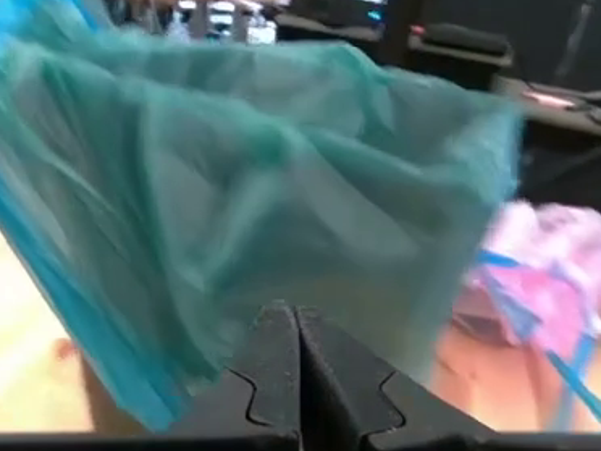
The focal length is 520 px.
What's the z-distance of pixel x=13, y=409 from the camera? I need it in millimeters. 333 mm
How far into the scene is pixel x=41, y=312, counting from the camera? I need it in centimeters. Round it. 43 cm
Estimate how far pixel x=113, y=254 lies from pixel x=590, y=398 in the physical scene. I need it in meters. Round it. 0.42 m
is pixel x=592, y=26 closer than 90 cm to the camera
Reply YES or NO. NO
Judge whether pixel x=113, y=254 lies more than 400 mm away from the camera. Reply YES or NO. NO
